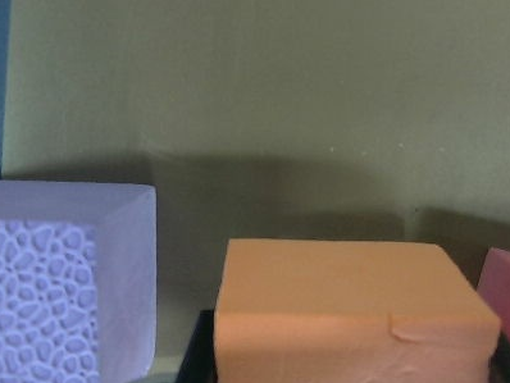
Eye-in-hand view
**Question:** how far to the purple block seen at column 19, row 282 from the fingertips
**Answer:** It's 8.0 cm.

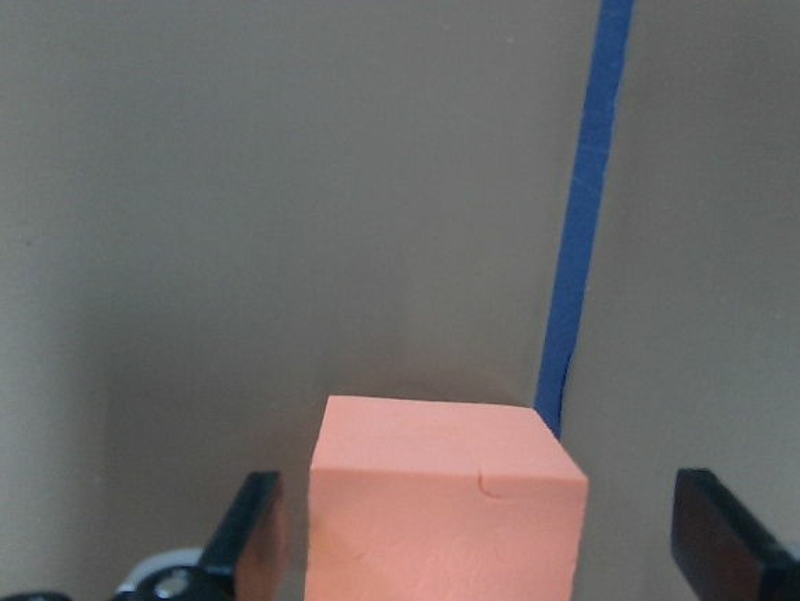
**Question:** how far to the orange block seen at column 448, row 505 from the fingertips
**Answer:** It's 1.9 cm.

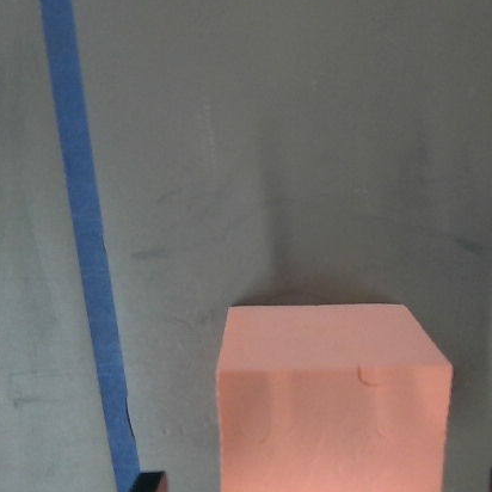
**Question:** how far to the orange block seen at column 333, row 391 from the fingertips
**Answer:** It's 3.7 cm.

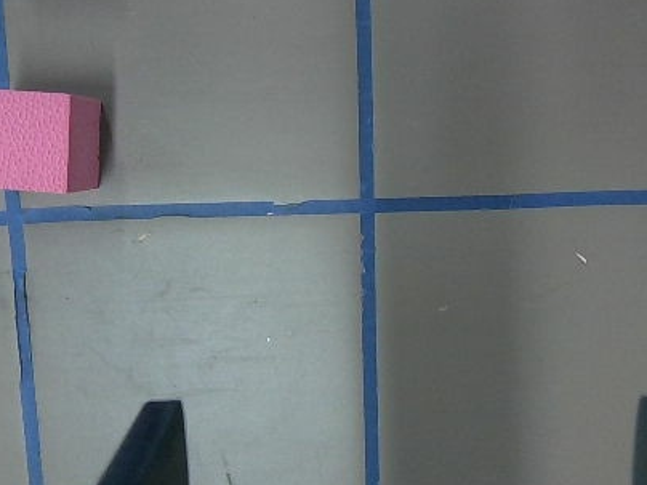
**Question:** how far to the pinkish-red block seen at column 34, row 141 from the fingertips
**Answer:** It's 36.2 cm.

